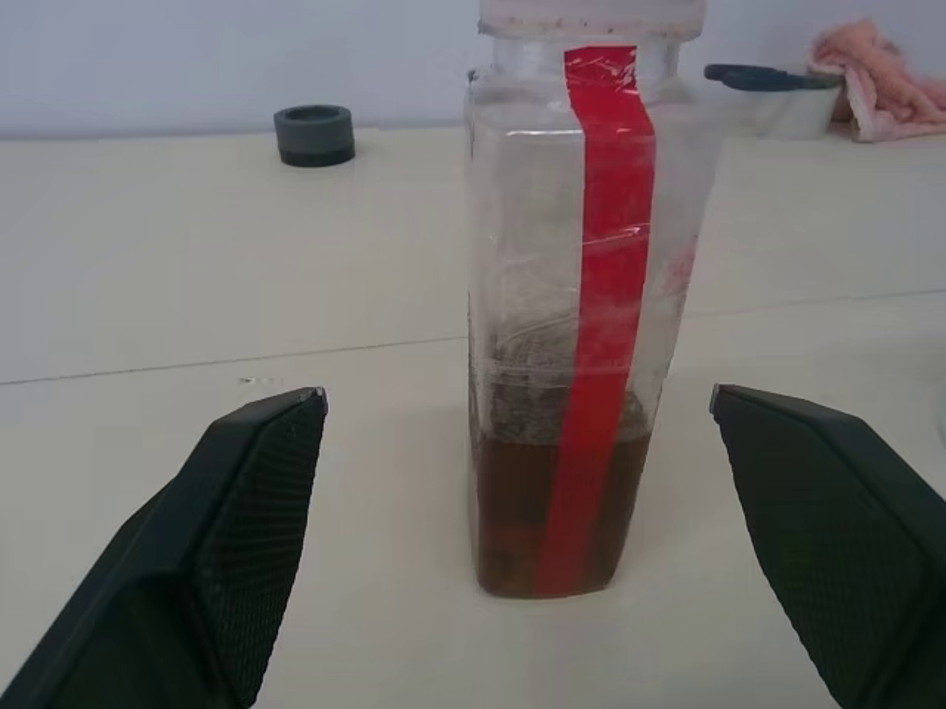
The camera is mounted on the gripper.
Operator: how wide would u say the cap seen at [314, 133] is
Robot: around 5.9 cm
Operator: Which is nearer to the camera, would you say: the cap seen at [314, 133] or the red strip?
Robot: the red strip
